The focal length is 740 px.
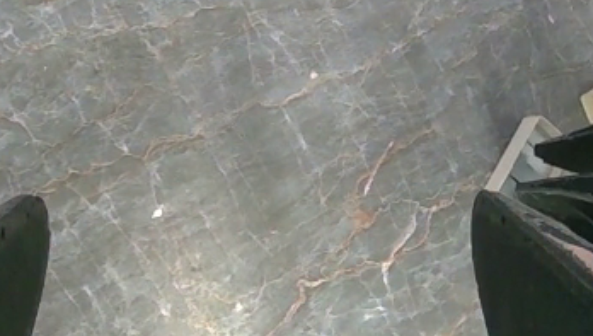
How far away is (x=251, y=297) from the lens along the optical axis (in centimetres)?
35.1

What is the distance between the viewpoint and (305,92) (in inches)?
14.61

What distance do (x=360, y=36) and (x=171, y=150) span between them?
0.394 ft

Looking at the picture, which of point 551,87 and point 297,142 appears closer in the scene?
point 297,142

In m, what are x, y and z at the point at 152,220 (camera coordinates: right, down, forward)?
(-0.065, 0.023, 0.333)

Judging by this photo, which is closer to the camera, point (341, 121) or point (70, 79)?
point (70, 79)

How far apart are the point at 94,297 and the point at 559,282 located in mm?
250

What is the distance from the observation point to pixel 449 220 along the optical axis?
403mm

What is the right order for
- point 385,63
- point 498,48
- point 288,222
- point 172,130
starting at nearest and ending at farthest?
point 172,130 → point 288,222 → point 385,63 → point 498,48

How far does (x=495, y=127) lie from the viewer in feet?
1.384

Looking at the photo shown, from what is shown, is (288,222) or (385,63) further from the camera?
(385,63)

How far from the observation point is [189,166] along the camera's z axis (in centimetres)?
34.2

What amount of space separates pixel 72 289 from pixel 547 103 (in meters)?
0.289

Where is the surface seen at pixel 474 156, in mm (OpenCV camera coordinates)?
(98, -7, 415)

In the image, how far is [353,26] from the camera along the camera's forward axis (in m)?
0.386

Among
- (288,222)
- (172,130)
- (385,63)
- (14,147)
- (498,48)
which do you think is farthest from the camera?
(498,48)

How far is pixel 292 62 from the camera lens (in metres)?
0.369

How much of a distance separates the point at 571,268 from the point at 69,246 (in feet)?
0.827

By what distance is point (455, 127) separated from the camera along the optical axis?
41.0 cm

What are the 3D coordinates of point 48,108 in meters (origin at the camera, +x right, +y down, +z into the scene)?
(-0.108, -0.026, 0.315)

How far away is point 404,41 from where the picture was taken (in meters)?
0.399

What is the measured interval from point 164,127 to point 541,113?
0.228 metres

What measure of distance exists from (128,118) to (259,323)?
0.114m
